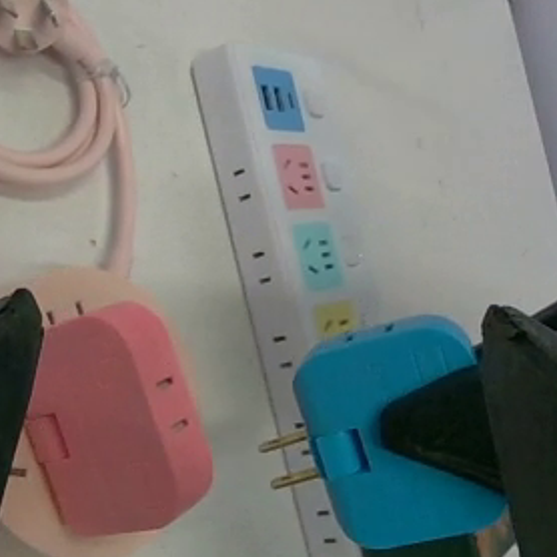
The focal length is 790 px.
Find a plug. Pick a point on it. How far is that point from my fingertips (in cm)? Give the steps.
Where the fingertips would meet: pixel (258, 319), depth ≈ 14.9 cm
Plug: pixel (393, 501), depth ≈ 23.5 cm
Ahead = object depth - fingertip depth = 23.5 - 14.9 = 8.6 cm
Right of the fingertips ≈ 3.7 cm
Down from the fingertips ≈ 6.5 cm
Total distance = √(ahead² + right² + down²) = √(8.6² + 3.7² + 6.5²) = 11.4 cm
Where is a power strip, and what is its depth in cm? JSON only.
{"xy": [281, 169], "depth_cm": 39.2}
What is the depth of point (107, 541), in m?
0.26
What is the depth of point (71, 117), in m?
0.33
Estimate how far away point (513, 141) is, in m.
0.77
